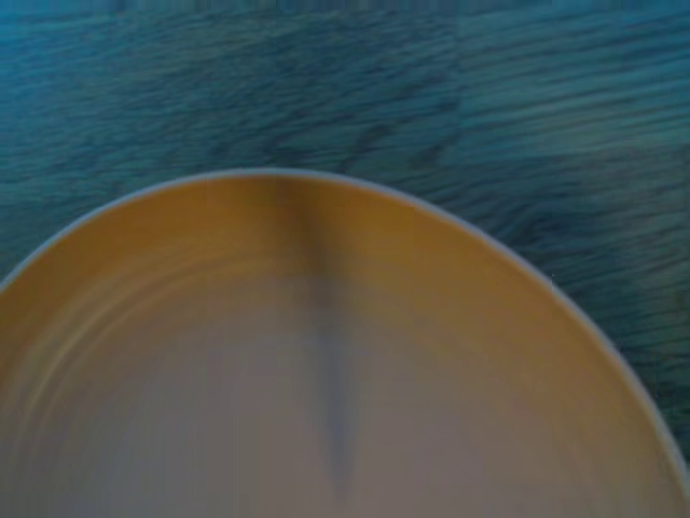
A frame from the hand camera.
What is the depth value of point (87, 132), in m? Answer: Around 0.193 m.
distance camera point (234, 25)
Give it in m. Answer: Around 0.183 m.
When you look at this picture and think about how far things are from the camera, which would you say is nearer, point (535, 213) or point (81, 124)? Answer: Point (535, 213).
What's the depth to point (493, 241), in m? Answer: Around 0.158 m.
Give me the range from the camera to point (523, 171). Give it in m. Answer: Around 0.161 m.
Checking: how far is point (279, 137) from my camera right now, in m? Answer: Around 0.178 m.
